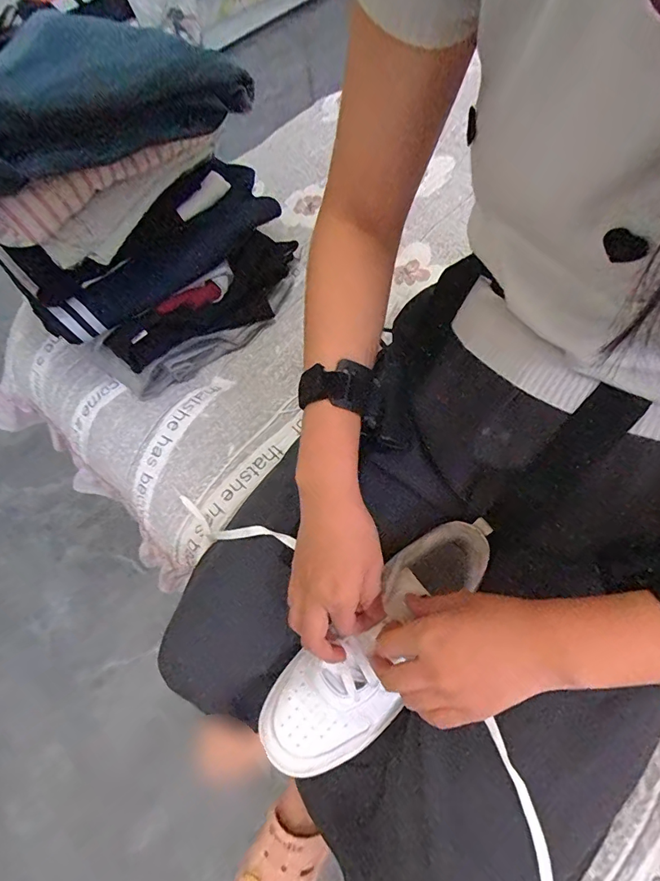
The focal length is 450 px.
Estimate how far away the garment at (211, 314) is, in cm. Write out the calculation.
Endpoints: (124, 363), (297, 241)
Physical size ≈ 27.5 cm
Size in pixels = √((297 - 124)² + (363 - 241)²) = 212 px
Depth = focal length · physical size / size in pixels = 450 · 27.5 / 212 = 58.4 cm
